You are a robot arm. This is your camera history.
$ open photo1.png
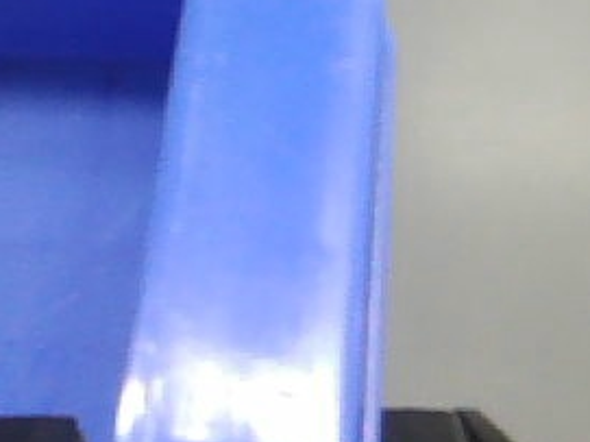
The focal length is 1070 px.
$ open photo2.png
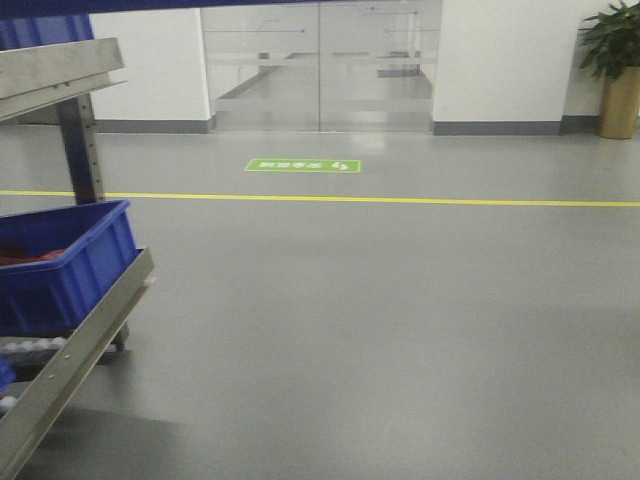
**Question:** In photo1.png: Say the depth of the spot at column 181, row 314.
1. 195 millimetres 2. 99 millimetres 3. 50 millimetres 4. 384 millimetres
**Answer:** 2

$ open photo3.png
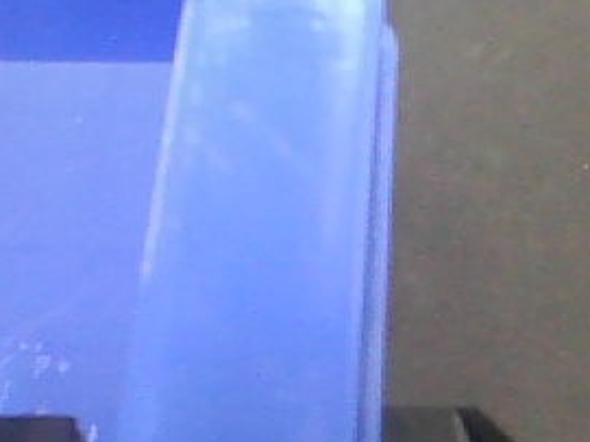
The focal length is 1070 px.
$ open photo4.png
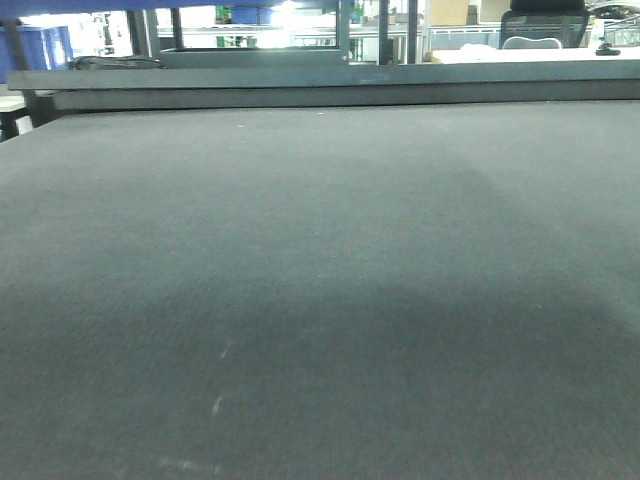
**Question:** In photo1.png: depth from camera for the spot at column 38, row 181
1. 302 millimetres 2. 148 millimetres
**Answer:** 1

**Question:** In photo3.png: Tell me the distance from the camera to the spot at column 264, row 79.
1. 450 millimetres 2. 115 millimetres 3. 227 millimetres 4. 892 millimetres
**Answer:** 2

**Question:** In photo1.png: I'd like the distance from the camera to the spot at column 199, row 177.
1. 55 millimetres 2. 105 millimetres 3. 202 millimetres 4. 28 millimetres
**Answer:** 2

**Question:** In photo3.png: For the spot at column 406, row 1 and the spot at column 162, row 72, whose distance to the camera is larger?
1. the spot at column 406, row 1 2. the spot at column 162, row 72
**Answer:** 1

